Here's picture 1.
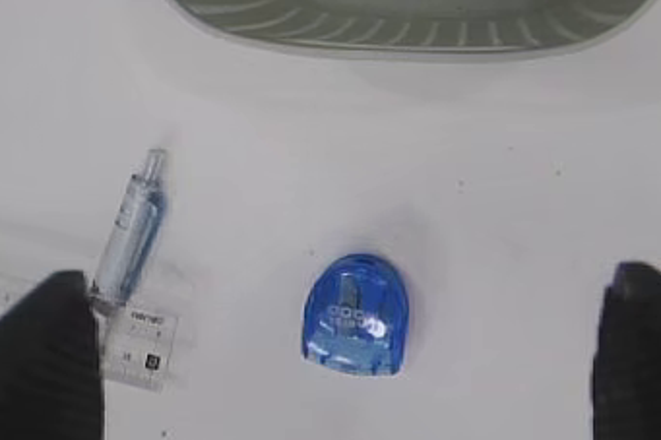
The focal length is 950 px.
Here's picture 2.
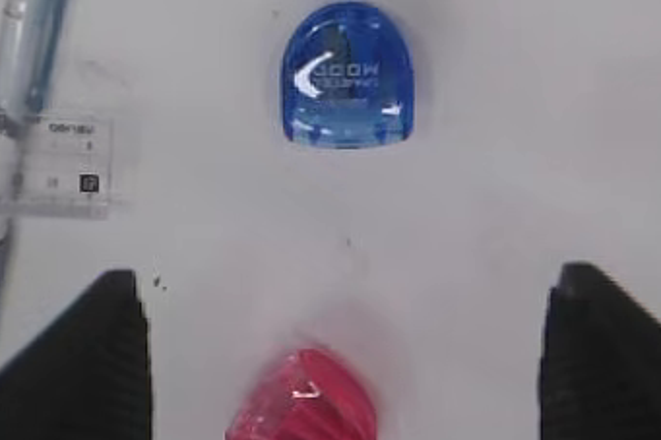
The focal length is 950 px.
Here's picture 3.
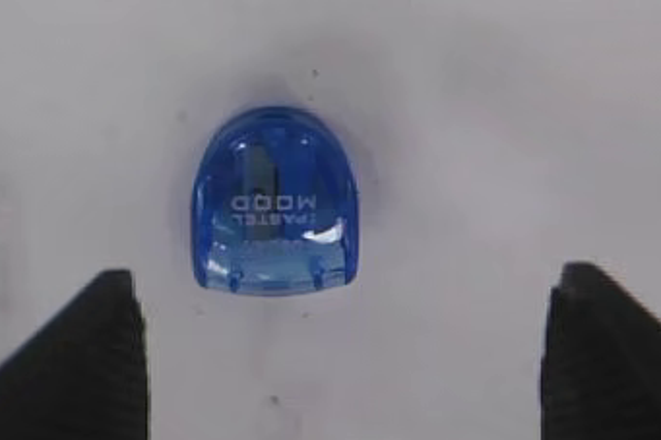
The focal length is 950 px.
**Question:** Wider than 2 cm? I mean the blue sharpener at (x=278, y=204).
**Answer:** Yes.

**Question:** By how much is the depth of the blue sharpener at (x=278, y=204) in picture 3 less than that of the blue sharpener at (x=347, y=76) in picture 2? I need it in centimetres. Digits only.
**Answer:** 5.4

